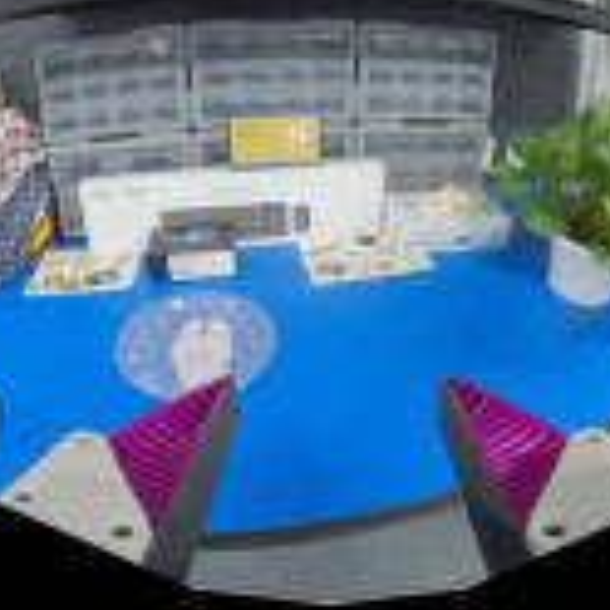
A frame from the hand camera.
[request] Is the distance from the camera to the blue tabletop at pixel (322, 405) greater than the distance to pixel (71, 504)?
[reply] yes
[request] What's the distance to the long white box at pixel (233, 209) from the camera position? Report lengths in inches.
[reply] 27.7 inches
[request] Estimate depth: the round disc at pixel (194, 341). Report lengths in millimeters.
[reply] 552 millimeters
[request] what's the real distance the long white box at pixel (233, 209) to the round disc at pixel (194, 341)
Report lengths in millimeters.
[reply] 261 millimeters
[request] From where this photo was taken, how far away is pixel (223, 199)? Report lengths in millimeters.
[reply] 692 millimeters
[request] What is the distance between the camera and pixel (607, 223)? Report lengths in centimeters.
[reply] 49.2 centimeters
